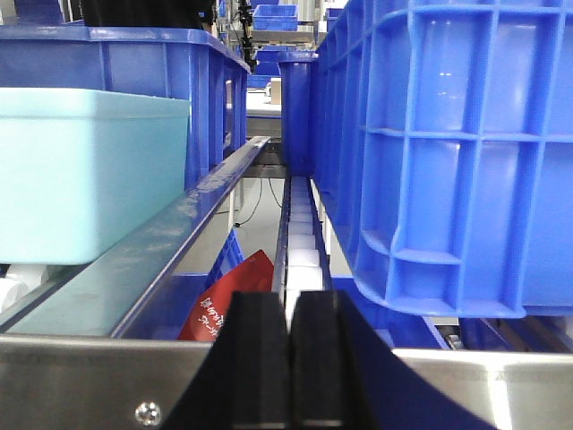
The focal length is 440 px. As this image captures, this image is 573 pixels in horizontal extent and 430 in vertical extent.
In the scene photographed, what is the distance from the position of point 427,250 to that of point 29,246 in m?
0.217

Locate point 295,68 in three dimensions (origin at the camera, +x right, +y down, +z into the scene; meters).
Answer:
(0.014, -0.182, 0.611)

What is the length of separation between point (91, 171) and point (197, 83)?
246 mm

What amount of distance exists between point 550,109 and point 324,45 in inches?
12.66

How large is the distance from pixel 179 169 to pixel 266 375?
1.248 feet

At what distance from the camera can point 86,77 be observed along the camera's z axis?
0.456m

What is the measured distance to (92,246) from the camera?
26.2cm

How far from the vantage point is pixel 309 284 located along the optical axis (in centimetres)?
28.5

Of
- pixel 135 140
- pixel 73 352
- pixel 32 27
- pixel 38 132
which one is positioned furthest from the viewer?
pixel 32 27

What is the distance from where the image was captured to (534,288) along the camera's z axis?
0.226 meters

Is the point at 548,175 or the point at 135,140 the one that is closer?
the point at 548,175

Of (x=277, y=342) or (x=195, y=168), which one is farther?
(x=195, y=168)

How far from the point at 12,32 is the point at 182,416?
48.4cm

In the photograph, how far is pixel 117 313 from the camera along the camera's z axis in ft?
0.632

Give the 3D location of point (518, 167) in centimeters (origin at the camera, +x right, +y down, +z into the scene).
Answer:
(10.8, -1.6, 20.8)

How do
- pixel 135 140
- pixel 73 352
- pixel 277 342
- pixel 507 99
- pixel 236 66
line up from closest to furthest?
pixel 277 342, pixel 73 352, pixel 507 99, pixel 135 140, pixel 236 66

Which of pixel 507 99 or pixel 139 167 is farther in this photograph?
pixel 139 167

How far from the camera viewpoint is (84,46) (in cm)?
44.7

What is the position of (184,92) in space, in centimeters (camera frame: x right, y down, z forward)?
(-10.5, -11.3, 46.3)

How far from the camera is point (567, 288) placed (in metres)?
0.227

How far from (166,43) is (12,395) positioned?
371mm

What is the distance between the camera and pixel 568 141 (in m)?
0.203

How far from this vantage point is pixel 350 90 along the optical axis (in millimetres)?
315
